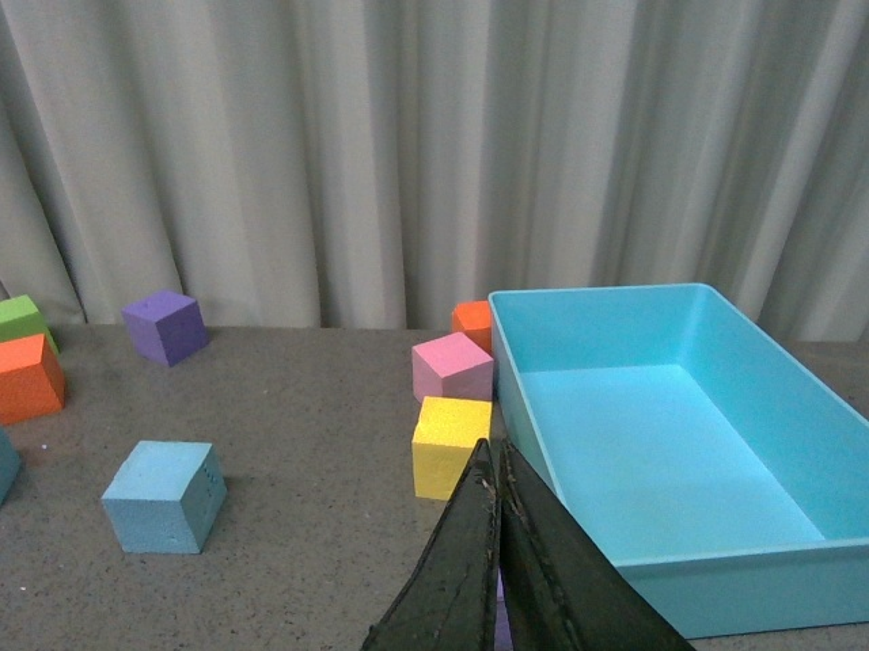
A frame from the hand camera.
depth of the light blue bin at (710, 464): 48.3 cm
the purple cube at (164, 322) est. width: 8.4 cm
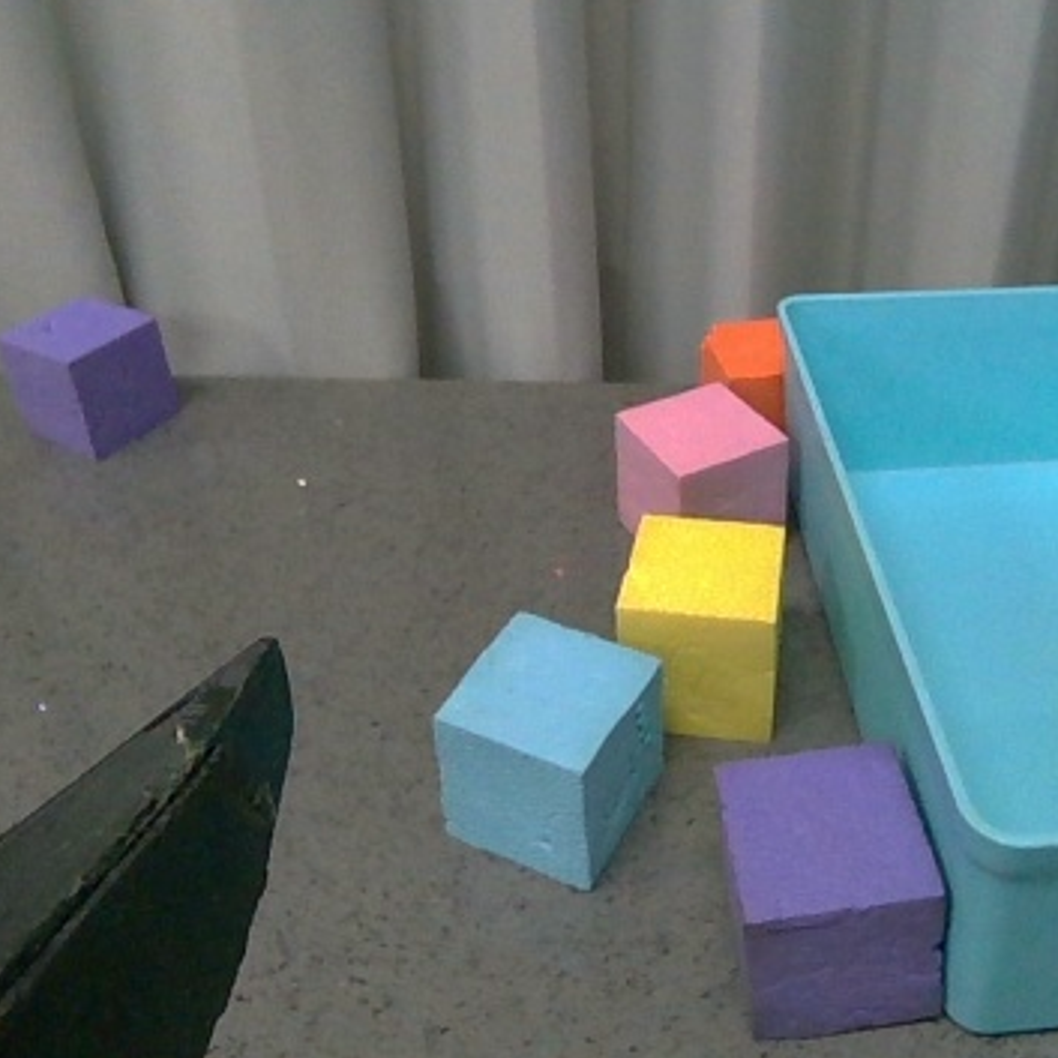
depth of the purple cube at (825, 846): 35.3 cm
